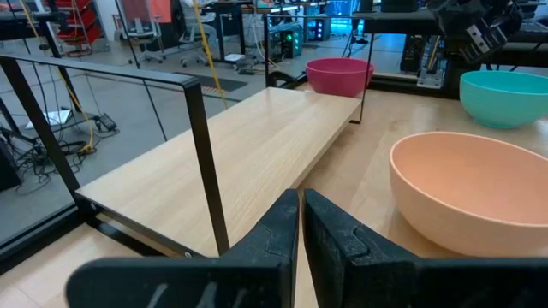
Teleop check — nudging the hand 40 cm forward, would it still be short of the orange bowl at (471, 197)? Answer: No
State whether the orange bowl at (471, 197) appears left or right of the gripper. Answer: Right
